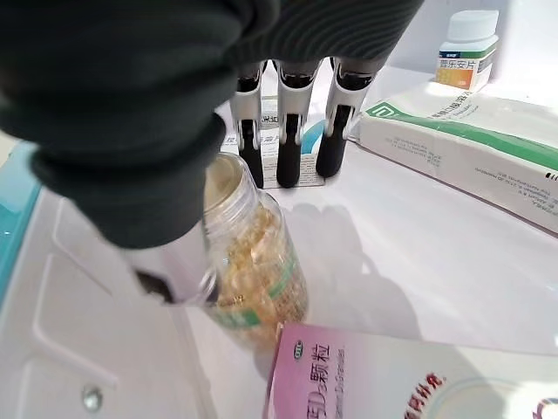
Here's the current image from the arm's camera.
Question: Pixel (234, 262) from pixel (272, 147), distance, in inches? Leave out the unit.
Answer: 7.4

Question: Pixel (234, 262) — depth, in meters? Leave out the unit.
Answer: 0.089

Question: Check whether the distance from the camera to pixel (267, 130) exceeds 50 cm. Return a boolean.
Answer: false

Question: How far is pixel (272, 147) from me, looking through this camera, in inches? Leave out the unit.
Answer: 10.2

